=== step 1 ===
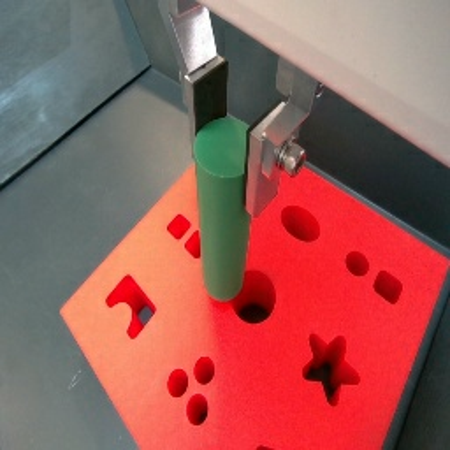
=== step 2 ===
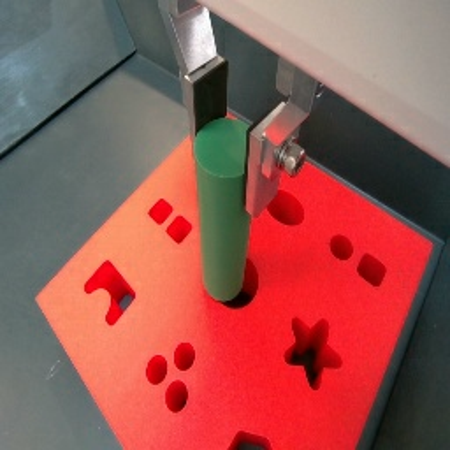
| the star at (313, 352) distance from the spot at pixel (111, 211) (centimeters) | 25 |
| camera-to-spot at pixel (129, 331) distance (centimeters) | 20 |
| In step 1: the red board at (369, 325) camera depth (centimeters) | 20 |
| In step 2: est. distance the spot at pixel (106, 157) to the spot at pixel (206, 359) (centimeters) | 27 |
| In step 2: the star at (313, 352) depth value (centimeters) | 22 |
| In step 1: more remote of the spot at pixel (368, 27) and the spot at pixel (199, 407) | spot at pixel (199, 407) |
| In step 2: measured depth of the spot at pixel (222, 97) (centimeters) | 14 |
